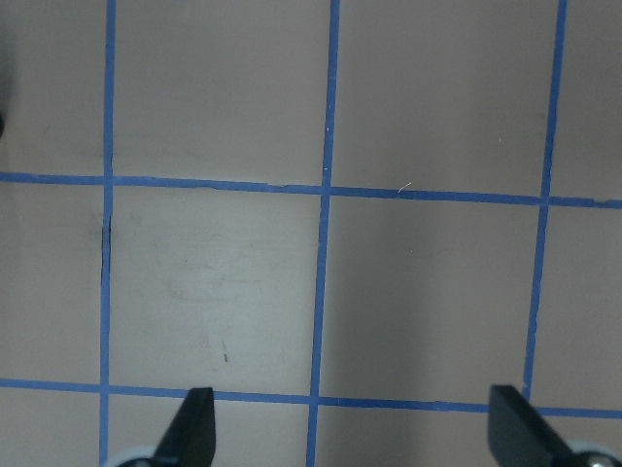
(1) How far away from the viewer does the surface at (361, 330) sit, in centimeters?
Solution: 50.7 centimeters, roughly.
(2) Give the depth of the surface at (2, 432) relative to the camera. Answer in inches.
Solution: About 20.5 inches from the camera.
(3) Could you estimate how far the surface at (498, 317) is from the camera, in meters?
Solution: That's 0.504 meters.
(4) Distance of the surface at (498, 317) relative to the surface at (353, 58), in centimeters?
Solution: Around 32.7 centimeters, point to point.
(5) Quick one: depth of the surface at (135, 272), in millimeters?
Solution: About 504 millimeters from the camera.
